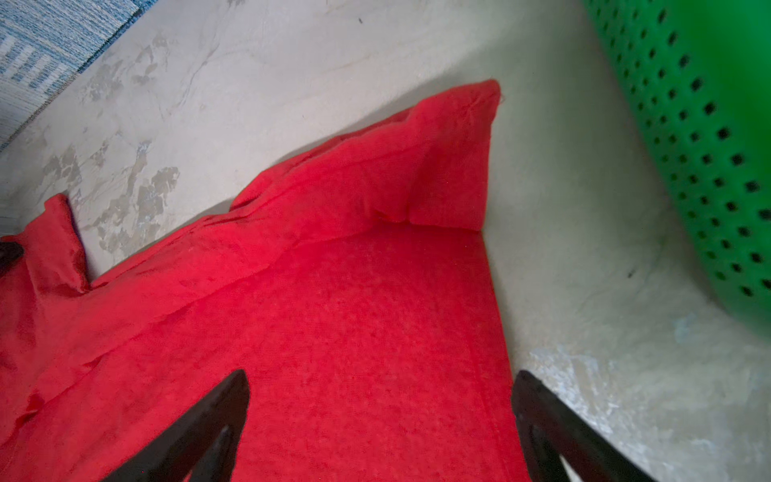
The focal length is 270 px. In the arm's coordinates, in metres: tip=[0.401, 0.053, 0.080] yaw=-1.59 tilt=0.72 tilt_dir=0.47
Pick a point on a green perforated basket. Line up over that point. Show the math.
Green perforated basket: pixel (688, 124)
Where the gripper would land: (420, 352)
Gap right in the image ≈ 0.098 m
Gap up in the image ≈ 0.081 m
Image right, in the arm's axes = (cos(yaw), sin(yaw)) = (cos(-1.59), sin(-1.59)) = (-0.019, -1.000)
Image up, in the arm's axes = (-sin(yaw), cos(yaw)) = (1.000, -0.019)
Move = gap right × image right + gap up × image up = 0.098 × (-0.019, -1.000) + 0.081 × (1.000, -0.019) = (0.079, -0.100) m
Goal = tip + move = (0.401, 0.053) + (0.079, -0.100) = (0.480, -0.047) m
Length of the move = √(0.079² + (-0.100)²) = 0.127 m
Lined up before the move (within 0.02 m)? 0.127 ≥ 0.02, so no
